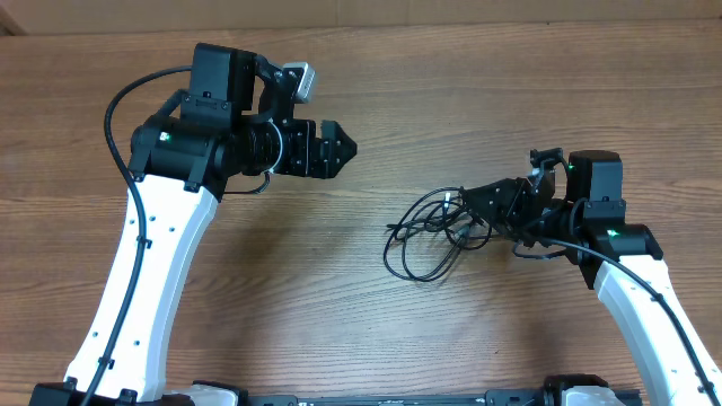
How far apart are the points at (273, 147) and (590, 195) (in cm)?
37.2
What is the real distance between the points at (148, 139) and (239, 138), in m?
0.081
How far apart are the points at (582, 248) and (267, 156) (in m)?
0.365
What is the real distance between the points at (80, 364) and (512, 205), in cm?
52.2
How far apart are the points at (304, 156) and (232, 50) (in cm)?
14.2
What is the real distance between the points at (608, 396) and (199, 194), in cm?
55.1
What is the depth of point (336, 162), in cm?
61.4
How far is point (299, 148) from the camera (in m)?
0.583
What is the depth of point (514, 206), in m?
0.690
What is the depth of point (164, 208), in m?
0.425
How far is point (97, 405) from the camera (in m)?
0.439
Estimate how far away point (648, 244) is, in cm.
55.7
